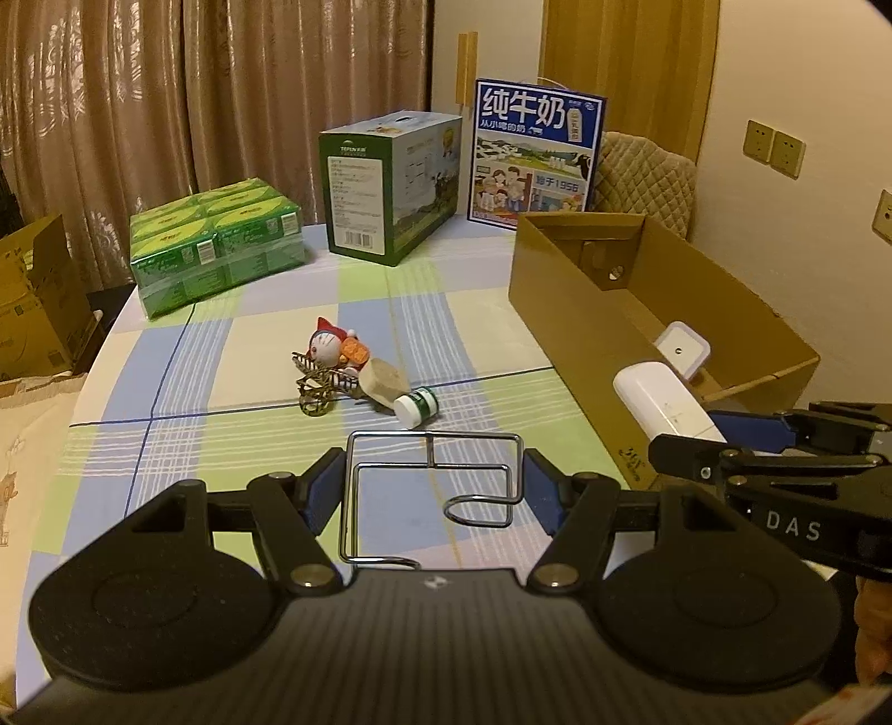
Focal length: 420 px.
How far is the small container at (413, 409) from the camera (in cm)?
40.0
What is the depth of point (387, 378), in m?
0.394
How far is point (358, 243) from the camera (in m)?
0.622
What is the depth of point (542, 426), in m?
0.396
